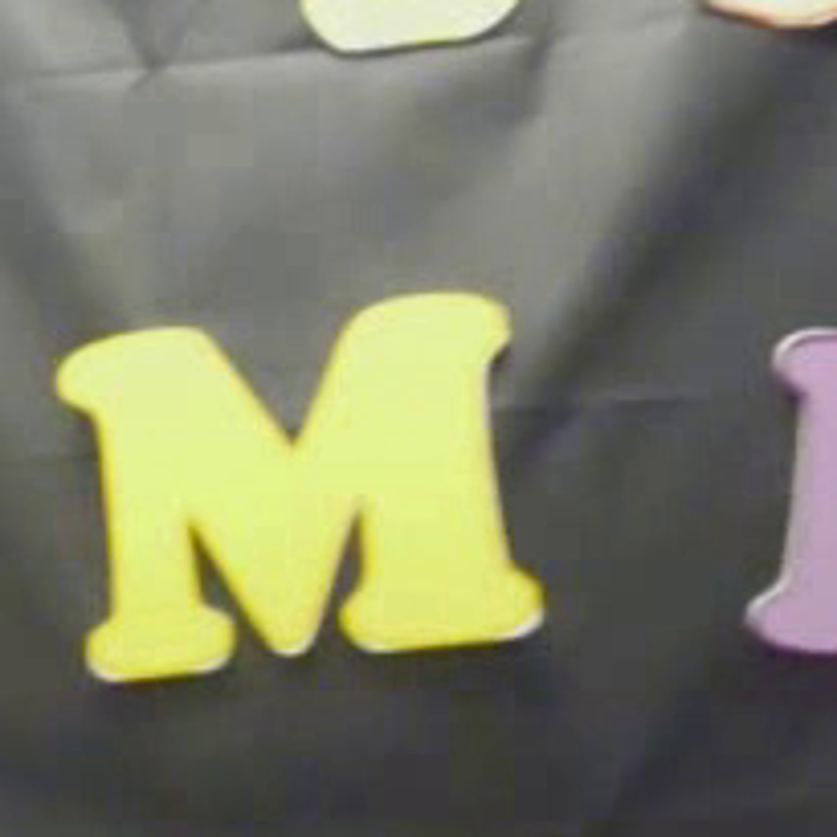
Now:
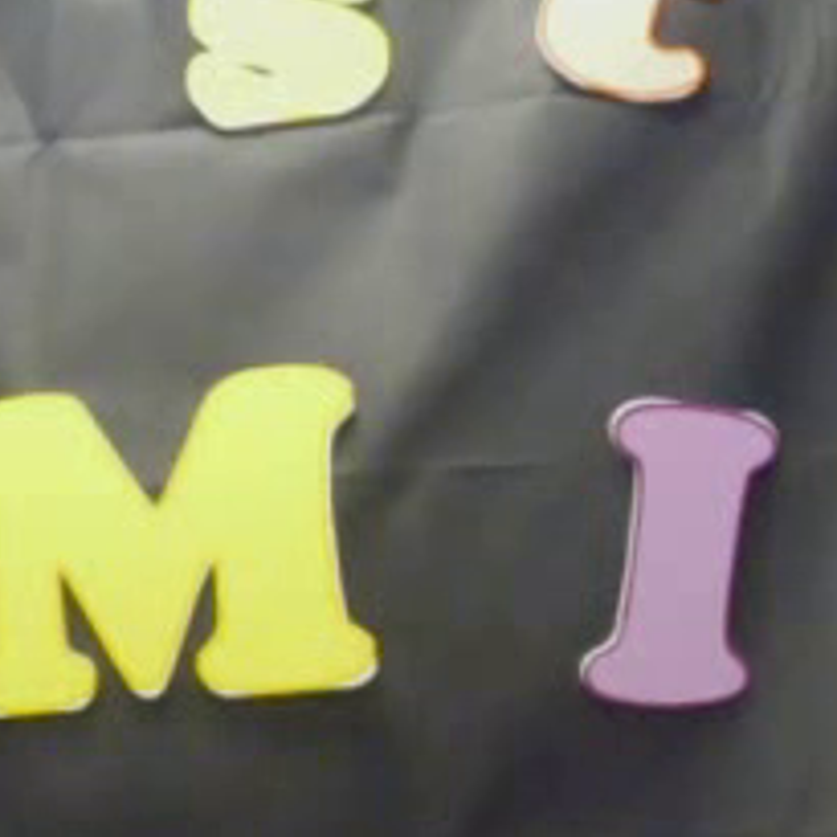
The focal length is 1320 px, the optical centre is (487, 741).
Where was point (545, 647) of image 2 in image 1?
[710, 593]
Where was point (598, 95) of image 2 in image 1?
[742, 20]
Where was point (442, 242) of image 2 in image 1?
[587, 169]
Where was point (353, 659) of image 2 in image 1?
[514, 607]
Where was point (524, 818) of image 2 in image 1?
[686, 777]
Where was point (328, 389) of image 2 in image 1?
[479, 319]
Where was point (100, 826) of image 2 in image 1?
[235, 797]
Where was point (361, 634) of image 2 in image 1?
[523, 580]
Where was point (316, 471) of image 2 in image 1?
[469, 406]
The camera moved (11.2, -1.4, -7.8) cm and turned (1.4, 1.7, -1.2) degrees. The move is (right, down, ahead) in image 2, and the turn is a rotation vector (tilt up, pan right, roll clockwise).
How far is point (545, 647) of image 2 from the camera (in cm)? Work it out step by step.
In image 1: (710, 593)
Lens distortion: too large to triangulate
Depth ≈ 114.4 cm
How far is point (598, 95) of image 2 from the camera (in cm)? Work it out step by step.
In image 1: (742, 20)
Lens distortion: too large to triangulate
Depth ≈ 113.5 cm
